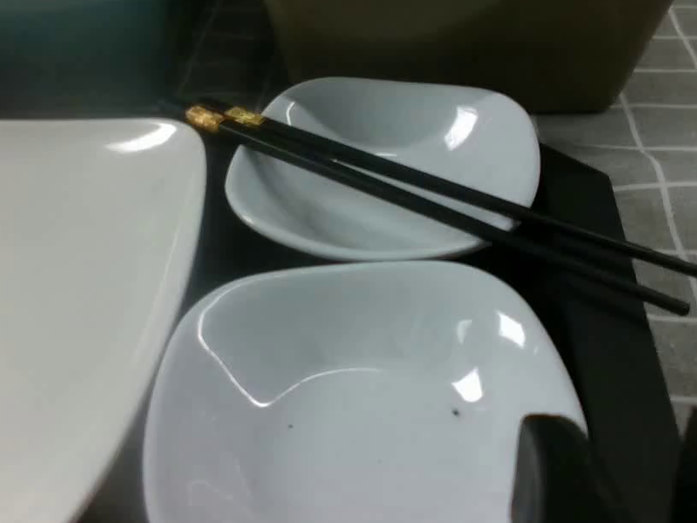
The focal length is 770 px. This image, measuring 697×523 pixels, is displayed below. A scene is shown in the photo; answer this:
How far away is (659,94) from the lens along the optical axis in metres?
0.415

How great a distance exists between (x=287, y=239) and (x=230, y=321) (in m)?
0.053

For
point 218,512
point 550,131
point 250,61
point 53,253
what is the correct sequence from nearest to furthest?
1. point 218,512
2. point 53,253
3. point 550,131
4. point 250,61

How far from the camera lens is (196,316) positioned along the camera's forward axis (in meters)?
0.263

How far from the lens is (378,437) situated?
0.257m

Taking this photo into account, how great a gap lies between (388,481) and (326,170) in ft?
0.452

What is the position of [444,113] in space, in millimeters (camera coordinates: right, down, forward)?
(46, -70, 367)

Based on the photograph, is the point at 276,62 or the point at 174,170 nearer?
the point at 174,170

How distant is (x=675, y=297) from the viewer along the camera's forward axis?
30.1cm

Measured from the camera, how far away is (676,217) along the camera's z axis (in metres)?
0.338

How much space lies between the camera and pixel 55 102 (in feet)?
1.366

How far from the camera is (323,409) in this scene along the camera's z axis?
0.871ft

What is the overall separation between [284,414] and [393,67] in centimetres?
18.7

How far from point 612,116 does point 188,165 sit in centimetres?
21.7

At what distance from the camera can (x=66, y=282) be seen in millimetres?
318

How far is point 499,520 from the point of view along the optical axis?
0.227m

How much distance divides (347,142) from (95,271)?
13.0 centimetres

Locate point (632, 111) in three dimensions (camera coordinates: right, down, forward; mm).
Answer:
(147, -78, 403)

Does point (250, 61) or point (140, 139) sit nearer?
point (140, 139)

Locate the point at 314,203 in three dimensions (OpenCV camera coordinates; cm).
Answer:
(-1.5, -2.5, 33.5)

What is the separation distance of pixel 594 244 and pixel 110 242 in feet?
0.648

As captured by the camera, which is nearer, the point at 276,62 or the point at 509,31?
the point at 509,31

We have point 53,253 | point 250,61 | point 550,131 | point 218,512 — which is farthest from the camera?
point 250,61
